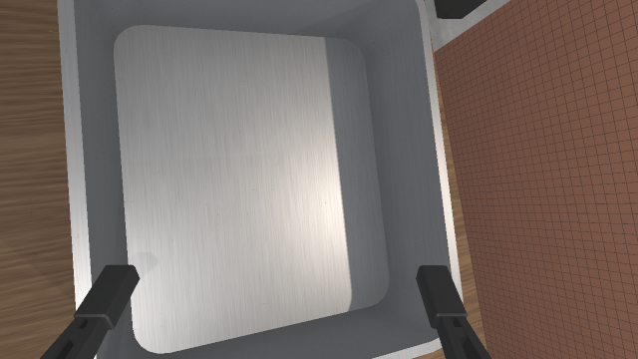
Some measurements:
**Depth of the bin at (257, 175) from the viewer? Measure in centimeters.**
Its depth is about 25.3 cm.

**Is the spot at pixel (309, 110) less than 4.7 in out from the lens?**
no

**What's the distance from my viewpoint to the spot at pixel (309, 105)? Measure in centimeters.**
Around 27.2 cm.

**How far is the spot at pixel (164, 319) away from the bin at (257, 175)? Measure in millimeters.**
About 116 mm.

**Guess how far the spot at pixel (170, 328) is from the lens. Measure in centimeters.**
22.5 cm, roughly.

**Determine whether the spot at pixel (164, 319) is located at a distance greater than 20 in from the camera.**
no

